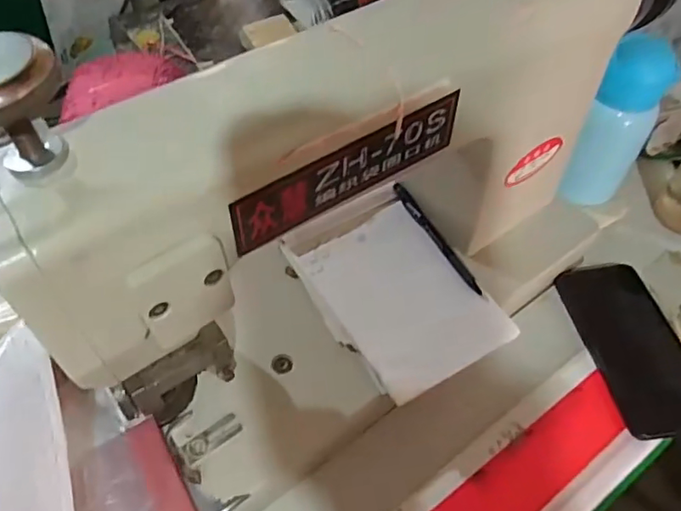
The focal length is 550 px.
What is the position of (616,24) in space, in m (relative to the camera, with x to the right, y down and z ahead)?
(0.207, -0.174, 0.428)

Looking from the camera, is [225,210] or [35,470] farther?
[35,470]

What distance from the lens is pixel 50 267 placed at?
0.781 ft

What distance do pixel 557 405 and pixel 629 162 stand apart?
0.280 m

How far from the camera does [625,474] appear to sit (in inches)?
18.57

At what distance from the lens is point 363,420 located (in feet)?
1.462

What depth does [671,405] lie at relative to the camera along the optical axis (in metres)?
0.956

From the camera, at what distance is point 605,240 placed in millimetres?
630

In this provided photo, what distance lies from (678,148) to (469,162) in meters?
0.366

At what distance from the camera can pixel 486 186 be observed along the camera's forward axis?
460 mm

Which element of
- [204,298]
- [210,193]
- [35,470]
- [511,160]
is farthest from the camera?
[511,160]

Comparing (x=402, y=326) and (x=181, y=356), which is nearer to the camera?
(x=181, y=356)

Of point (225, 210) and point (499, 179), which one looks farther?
point (499, 179)

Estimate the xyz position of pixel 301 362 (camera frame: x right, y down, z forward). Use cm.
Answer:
(-3.3, 8.8, 46.1)

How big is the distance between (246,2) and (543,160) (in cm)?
122.4

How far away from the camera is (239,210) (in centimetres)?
29.1

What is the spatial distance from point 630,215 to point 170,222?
54.1cm

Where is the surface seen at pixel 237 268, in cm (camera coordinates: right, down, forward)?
(-9.7, 1.2, 51.0)

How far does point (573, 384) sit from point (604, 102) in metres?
0.275

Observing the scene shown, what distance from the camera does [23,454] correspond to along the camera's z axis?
1.087 ft

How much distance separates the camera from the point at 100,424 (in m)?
0.414

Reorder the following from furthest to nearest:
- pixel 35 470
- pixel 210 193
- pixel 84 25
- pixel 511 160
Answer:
pixel 84 25
pixel 511 160
pixel 35 470
pixel 210 193

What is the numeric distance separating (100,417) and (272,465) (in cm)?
13.8
